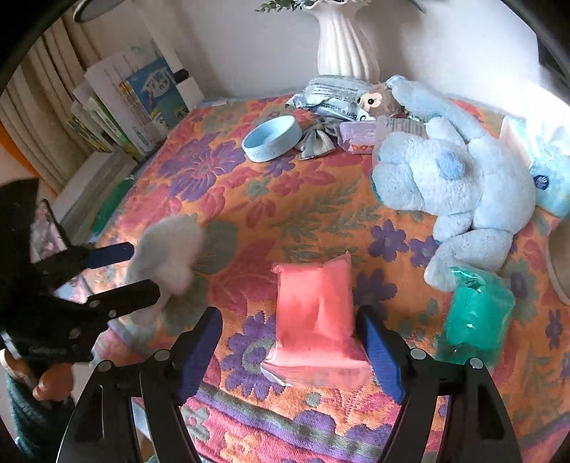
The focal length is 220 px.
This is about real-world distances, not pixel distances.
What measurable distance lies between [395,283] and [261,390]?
0.099 meters

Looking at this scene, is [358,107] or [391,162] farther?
[358,107]

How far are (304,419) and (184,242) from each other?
0.140 metres

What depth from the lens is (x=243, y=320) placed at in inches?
5.21

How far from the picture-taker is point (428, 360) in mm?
64

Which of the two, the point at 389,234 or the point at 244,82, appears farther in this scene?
the point at 244,82

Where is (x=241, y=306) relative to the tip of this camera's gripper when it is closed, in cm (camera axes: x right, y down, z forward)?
(-3.1, -0.1, 0.9)

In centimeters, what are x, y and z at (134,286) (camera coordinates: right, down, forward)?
(-9.7, 2.2, 11.4)

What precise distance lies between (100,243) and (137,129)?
0.980 feet

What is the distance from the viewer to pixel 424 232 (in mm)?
127

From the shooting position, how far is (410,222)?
134mm

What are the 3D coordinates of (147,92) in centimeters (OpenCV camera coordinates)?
(-32.5, -37.2, 32.8)

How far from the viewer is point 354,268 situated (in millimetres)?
130

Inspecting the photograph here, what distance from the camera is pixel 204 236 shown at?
18.4 centimetres

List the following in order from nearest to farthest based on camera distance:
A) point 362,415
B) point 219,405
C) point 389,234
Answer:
point 362,415 < point 219,405 < point 389,234

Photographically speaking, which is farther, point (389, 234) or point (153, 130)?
point (153, 130)

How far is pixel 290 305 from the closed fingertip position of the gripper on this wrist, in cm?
2.7

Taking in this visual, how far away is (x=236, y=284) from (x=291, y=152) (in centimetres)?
14.7

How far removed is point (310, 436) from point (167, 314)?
13.5cm

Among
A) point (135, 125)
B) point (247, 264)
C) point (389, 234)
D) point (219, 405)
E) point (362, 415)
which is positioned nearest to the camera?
point (362, 415)

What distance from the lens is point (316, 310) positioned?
99 millimetres

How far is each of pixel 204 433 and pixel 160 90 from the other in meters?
0.621

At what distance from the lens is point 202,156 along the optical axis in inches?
10.83

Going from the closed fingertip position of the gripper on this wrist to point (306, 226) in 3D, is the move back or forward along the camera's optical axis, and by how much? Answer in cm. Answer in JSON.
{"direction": "forward", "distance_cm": 2.8}

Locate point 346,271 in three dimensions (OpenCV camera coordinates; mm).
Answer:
(28, 9, 104)

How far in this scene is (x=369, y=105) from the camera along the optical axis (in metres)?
0.168

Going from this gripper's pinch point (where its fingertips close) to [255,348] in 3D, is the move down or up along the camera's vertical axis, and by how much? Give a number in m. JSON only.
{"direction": "down", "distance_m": 0.020}
